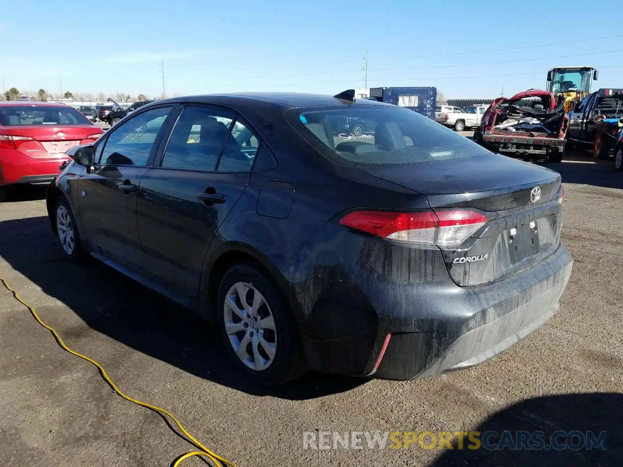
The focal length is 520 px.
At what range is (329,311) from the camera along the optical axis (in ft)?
8.38

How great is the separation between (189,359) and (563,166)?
1351 cm

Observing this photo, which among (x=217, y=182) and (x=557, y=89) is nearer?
(x=217, y=182)

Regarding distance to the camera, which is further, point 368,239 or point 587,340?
point 587,340

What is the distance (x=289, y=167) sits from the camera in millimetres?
2840

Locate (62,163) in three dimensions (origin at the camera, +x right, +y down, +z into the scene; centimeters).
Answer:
(-390, -110, 816)

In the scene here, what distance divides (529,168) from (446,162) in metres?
0.52

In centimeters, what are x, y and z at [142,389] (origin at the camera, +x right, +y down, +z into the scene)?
(-99, 91, 305)

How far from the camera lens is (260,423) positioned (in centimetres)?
274

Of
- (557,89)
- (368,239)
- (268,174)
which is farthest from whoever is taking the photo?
(557,89)

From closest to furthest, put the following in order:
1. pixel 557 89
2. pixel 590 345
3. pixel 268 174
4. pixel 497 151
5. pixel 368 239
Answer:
pixel 368 239
pixel 268 174
pixel 590 345
pixel 497 151
pixel 557 89

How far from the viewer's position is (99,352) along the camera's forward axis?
3.49 metres

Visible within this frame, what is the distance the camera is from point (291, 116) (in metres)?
3.12

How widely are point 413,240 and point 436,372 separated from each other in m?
0.68

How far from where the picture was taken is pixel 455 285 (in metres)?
2.46

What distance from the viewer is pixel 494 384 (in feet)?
10.2

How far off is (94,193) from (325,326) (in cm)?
283

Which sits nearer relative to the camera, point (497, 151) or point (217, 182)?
point (217, 182)

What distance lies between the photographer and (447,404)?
2.90 metres

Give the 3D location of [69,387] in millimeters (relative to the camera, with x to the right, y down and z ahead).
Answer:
(-1434, 911, 3088)

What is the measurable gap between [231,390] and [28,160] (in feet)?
21.5

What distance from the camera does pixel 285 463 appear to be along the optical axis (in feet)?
8.05

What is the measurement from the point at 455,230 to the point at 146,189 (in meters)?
2.30
